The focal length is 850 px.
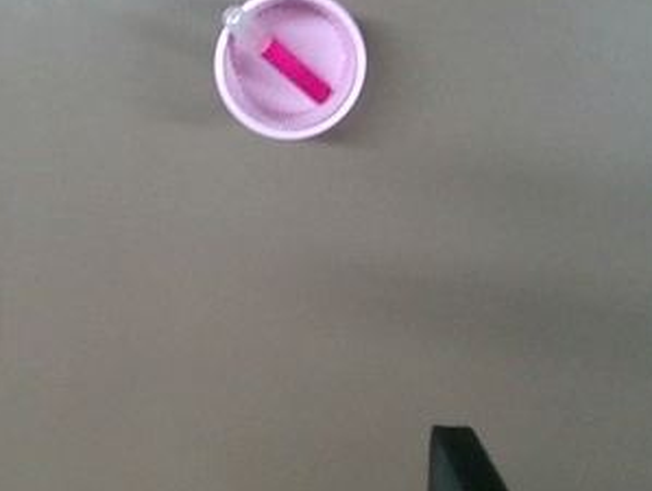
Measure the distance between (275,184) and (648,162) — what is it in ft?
0.86

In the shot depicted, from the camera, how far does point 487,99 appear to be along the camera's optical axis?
1.979 feet

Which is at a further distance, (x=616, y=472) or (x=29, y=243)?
(x=616, y=472)

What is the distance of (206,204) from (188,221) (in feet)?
0.06

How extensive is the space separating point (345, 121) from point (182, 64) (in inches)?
4.86

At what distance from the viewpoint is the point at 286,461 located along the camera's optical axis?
0.67m

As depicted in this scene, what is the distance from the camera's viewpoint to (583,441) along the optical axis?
67.1cm

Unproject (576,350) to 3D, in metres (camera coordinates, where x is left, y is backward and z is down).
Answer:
(-0.182, -0.653, 0.075)

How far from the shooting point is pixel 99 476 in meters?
0.67

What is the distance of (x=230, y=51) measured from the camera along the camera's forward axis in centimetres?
51.4

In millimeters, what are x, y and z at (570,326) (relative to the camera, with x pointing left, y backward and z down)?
(-176, -648, 57)

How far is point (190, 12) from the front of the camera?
0.58 metres

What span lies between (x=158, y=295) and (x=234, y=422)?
0.11 m

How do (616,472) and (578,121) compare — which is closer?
(578,121)

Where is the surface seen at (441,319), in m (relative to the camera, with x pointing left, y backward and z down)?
(-0.083, -0.642, 0.053)

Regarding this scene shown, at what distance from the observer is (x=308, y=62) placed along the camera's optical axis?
23.05 inches

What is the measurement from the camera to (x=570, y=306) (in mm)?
644

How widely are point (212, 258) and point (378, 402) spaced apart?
16.5cm

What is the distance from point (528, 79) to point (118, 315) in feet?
1.13

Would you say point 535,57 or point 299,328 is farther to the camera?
point 299,328

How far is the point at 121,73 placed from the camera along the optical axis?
588 millimetres
